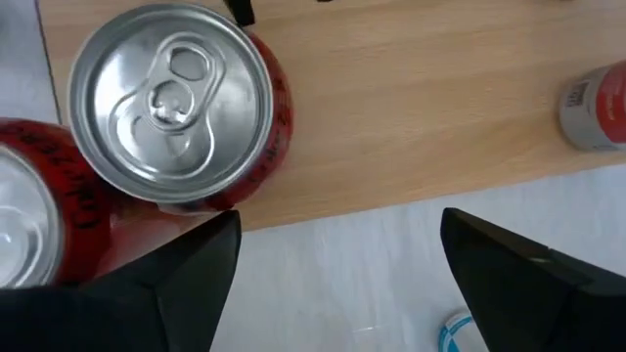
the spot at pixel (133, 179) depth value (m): 0.086
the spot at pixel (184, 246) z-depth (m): 0.076
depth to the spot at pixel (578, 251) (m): 0.271
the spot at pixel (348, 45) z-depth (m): 0.210
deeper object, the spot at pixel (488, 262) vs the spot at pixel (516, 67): spot at pixel (516, 67)
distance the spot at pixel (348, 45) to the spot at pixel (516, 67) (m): 0.118
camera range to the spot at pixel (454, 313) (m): 0.266
